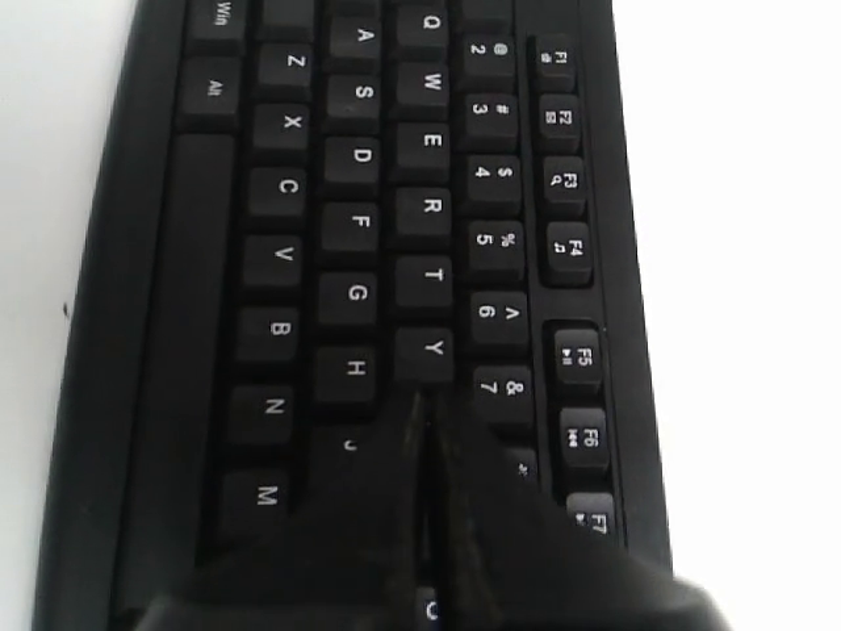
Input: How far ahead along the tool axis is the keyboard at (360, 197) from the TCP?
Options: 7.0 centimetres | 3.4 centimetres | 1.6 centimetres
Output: 7.0 centimetres
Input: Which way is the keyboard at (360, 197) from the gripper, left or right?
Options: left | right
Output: left
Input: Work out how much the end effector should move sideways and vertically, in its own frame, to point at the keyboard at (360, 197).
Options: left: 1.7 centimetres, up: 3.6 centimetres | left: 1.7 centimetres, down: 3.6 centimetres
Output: left: 1.7 centimetres, up: 3.6 centimetres
